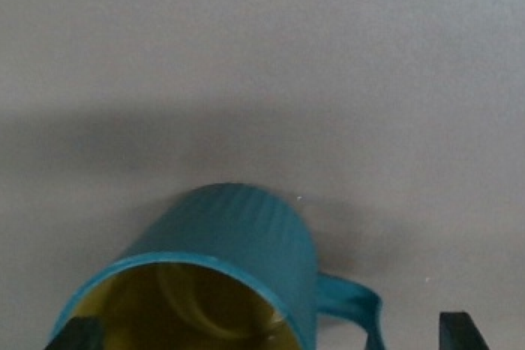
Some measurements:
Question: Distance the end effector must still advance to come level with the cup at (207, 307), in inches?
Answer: 3.2 in along the approach axis.

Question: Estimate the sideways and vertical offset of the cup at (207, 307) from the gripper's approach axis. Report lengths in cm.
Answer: It's 3.2 cm left and 3.3 cm down in the gripper's frame.

